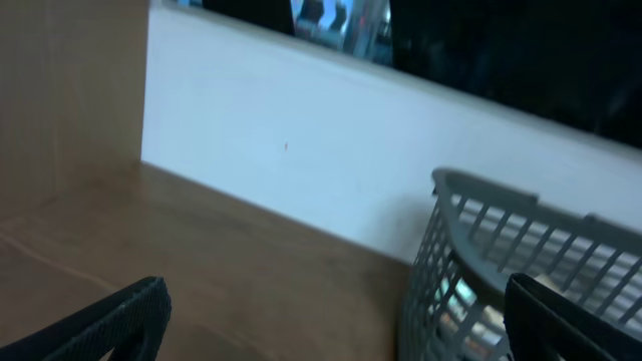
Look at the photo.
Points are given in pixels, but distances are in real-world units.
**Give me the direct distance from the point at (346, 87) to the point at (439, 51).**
The distance of the point at (346, 87) from the point at (439, 51) is about 19.0 cm.

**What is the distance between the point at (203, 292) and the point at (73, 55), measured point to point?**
The Euclidean distance from the point at (203, 292) to the point at (73, 55) measures 45.8 cm.

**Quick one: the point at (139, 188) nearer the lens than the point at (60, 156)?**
No

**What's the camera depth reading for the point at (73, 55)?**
Looking through the camera, the point at (73, 55) is about 55.0 cm away.

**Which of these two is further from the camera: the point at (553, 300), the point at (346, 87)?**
When the point at (553, 300) and the point at (346, 87) are compared by camera distance, the farther is the point at (346, 87).

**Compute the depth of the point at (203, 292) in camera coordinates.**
The range from the camera to the point at (203, 292) is 51.9 cm.

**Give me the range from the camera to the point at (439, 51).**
From the viewpoint of this photo, the point at (439, 51) is 62.2 cm away.

